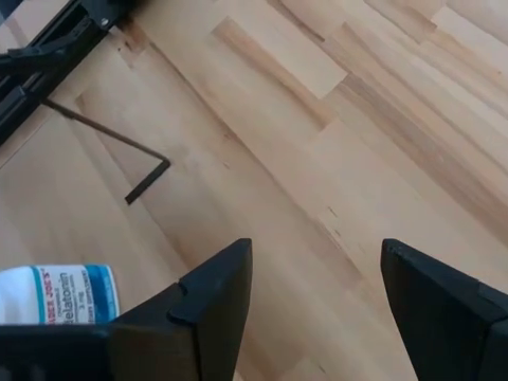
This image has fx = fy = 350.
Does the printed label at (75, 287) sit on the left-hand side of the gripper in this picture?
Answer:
yes
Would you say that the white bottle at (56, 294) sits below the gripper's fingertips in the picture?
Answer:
yes
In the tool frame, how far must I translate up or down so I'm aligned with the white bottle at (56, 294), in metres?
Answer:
0.06 metres down
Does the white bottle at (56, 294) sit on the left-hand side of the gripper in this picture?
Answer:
yes
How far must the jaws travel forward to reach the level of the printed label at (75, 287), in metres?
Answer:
0.07 metres
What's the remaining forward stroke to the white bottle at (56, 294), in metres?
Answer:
0.06 metres
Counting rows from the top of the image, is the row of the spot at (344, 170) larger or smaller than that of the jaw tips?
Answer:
smaller
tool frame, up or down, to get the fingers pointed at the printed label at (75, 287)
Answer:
down
